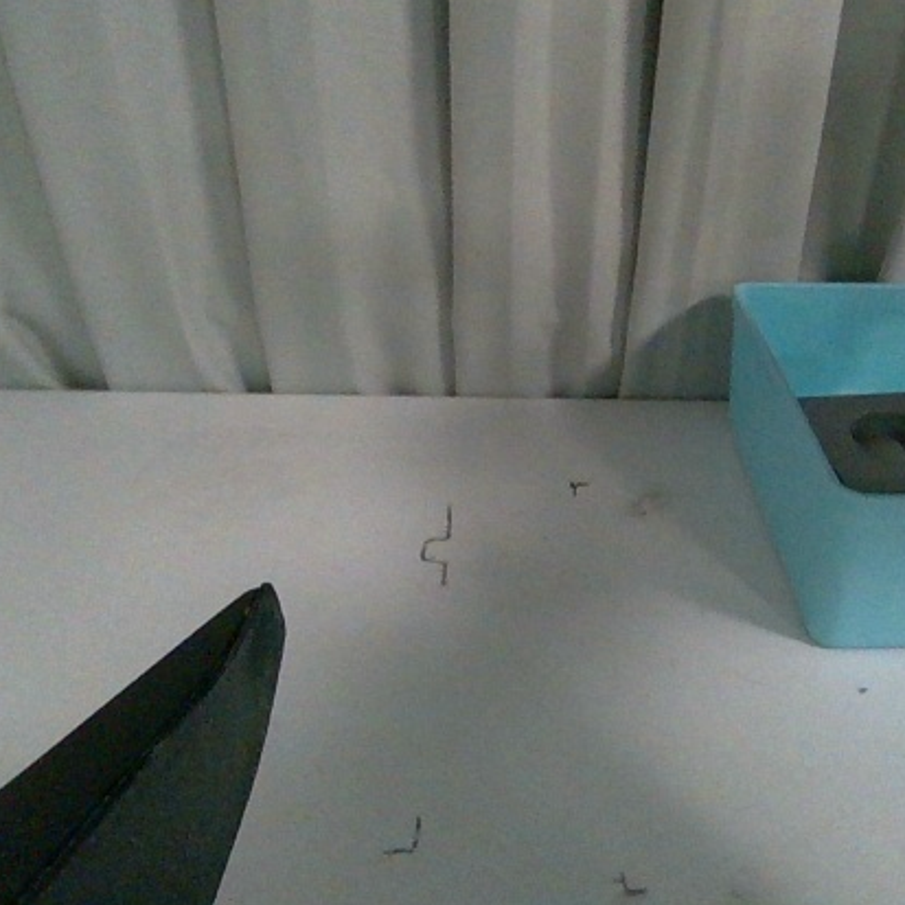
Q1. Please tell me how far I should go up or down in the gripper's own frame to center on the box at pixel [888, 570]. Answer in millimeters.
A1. 197 millimeters down.

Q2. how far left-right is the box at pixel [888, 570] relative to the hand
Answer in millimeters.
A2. 154 millimeters to the right.

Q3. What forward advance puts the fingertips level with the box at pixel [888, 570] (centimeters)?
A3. 24 centimeters.

